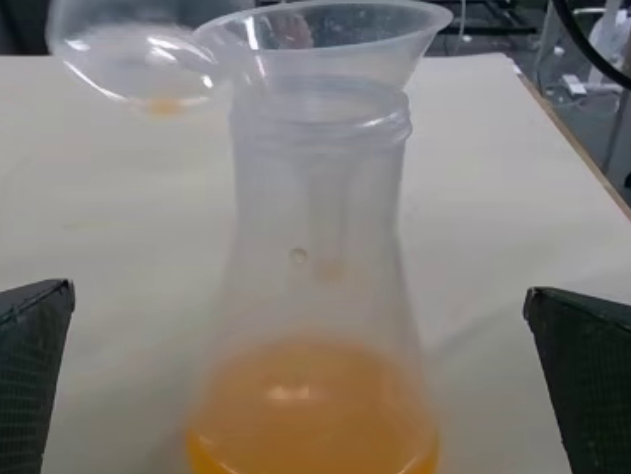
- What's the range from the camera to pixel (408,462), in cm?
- 21.0 centimetres
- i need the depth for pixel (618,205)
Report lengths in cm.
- 40.4 centimetres
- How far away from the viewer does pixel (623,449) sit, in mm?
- 81 millimetres
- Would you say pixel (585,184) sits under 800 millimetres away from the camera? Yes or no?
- Yes
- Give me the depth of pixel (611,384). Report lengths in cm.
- 8.3 centimetres
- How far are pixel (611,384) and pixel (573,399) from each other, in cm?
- 1.0 centimetres
